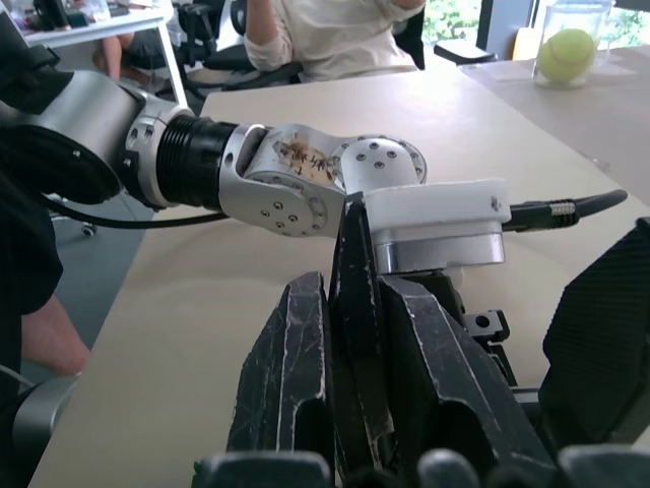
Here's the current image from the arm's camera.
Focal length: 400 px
greater camera distance (point (262, 366), point (322, 68)): Point (322, 68)
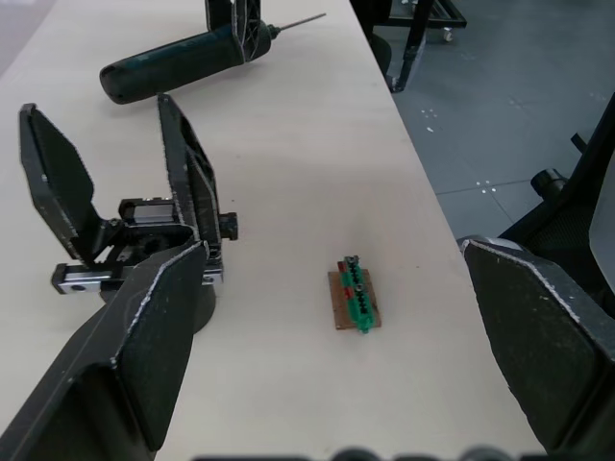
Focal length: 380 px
greater camera distance (point (121, 410), point (190, 206)): Point (190, 206)
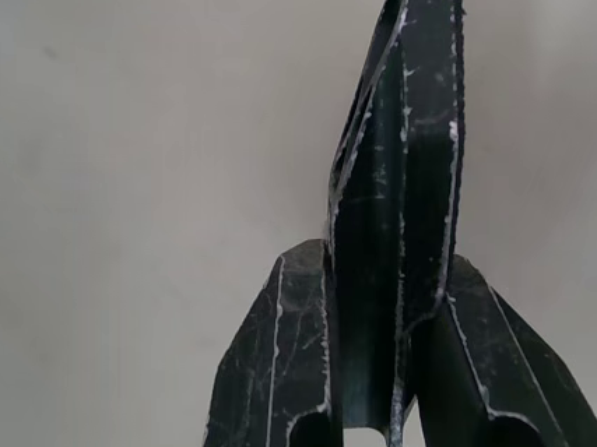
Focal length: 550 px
greater camera distance (point (259, 165), point (554, 18)): Point (259, 165)
